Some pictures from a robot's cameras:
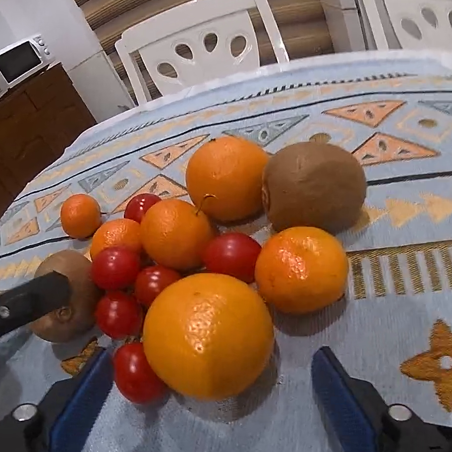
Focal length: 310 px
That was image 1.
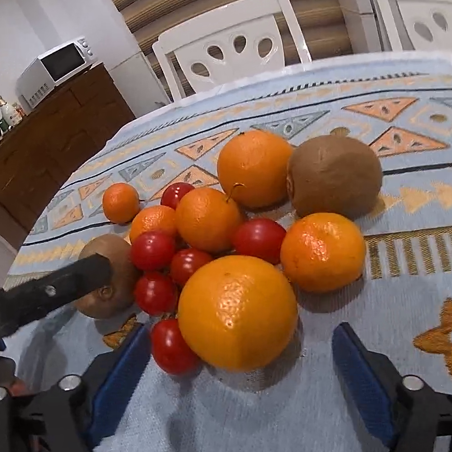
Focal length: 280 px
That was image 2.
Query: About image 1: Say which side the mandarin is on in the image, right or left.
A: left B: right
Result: B
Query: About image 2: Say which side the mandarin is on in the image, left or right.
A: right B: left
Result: A
